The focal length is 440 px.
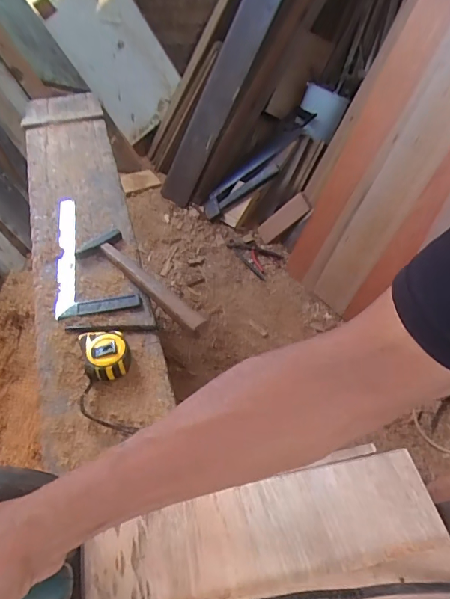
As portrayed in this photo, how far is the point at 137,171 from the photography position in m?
1.67

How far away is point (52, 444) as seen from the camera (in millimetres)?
545

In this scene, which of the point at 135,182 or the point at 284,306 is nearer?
the point at 284,306

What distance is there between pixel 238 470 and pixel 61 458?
32.3 centimetres

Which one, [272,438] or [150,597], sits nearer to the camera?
[272,438]

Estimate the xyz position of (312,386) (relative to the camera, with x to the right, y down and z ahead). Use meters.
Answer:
(0.058, 0.058, 0.288)

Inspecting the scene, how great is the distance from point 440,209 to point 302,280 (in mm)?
493

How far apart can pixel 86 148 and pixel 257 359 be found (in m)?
0.80

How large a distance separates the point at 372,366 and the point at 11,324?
115.0cm

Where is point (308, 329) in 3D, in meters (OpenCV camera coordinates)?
(0.272, 0.098, 1.428)

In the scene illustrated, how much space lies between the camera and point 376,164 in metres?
1.31

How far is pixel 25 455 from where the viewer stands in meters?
0.91

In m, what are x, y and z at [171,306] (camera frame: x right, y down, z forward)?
(-0.081, 0.011, 0.655)

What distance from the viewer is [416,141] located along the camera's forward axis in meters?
1.22

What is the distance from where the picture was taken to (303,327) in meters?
1.42

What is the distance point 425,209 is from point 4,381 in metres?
1.18

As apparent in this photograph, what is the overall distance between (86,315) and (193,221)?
99.7 cm

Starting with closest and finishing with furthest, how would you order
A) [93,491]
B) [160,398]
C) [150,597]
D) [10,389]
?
[93,491], [150,597], [160,398], [10,389]

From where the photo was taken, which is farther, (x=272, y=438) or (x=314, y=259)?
(x=314, y=259)

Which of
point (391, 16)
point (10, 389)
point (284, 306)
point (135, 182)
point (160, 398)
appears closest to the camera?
point (160, 398)

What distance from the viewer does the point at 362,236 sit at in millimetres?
1374

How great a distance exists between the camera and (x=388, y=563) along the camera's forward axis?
42.1 centimetres

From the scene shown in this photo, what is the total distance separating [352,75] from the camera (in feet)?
5.23
